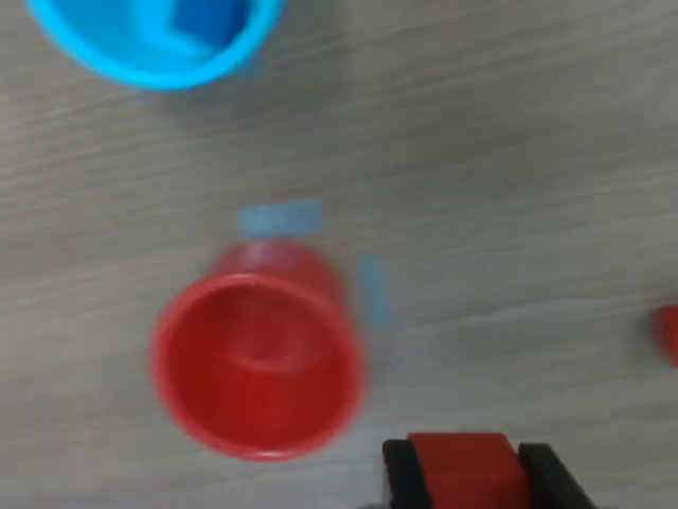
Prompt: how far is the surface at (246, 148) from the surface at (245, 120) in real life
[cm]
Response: 1.4 cm

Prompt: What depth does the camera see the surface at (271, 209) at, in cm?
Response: 34.0 cm

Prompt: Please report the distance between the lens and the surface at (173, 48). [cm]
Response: 31.0 cm

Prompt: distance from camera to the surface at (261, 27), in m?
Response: 0.240 m

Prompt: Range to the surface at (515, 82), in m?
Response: 0.317 m

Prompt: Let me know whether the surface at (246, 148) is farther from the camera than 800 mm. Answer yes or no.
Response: no

